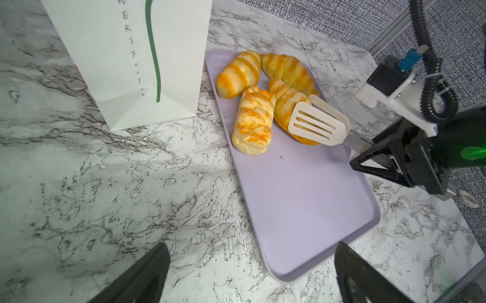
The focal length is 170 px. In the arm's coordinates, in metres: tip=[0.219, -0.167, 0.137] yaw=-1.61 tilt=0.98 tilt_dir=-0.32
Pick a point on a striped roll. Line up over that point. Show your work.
Striped roll: at (239, 75)
Going straight down, the gripper lands at: (205, 249)
Error right in the image: about 0.024 m
Error up in the image: about 0.246 m
Image right, in the arm's axes = (cos(yaw), sin(yaw)) = (cos(-1.61), sin(-1.61)) = (-0.039, -0.999)
Image up, in the arm's axes = (-sin(yaw), cos(yaw)) = (0.999, -0.039)
Move = error right * image right + error up * image up = 0.024 * (-0.039, -0.999) + 0.246 * (0.999, -0.039) = (0.245, -0.034) m
Goal = tip + move = (0.219, -0.167) + (0.245, -0.034) = (0.464, -0.201) m
Distance to move = sqrt(0.245^2 + (-0.034)^2) = 0.247 m
Already lined up (within 0.02 m)? 0.247 >= 0.02, so no
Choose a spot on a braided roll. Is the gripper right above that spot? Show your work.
Braided roll: at (253, 120)
Going straight down, the gripper lands at: (205, 249)
Error right in the image: about 0.044 m
Error up in the image: about 0.157 m
Image right, in the arm's axes = (cos(yaw), sin(yaw)) = (cos(-1.61), sin(-1.61)) = (-0.039, -0.999)
Image up, in the arm's axes = (-sin(yaw), cos(yaw)) = (0.999, -0.039)
Move = error right * image right + error up * image up = 0.044 * (-0.039, -0.999) + 0.157 * (0.999, -0.039) = (0.155, -0.050) m
Goal = tip + move = (0.219, -0.167) + (0.155, -0.050) = (0.374, -0.217) m
Distance to move = sqrt(0.155^2 + (-0.050)^2) = 0.163 m
Lined up (within 0.02 m)? 0.163 >= 0.02, so no
